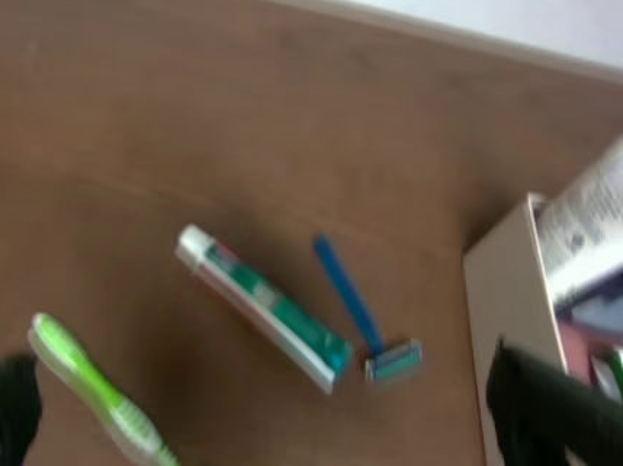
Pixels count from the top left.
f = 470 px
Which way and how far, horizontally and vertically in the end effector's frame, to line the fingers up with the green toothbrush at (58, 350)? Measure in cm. Go 12.6 cm left and 14.4 cm down.
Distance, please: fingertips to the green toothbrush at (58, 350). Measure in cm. Distance is 24.9 cm.
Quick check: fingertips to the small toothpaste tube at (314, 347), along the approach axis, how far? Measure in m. 0.176 m in the pointing direction.
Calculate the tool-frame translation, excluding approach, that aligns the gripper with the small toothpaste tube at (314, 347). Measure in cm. You'd move 4.1 cm right and 15.6 cm down.
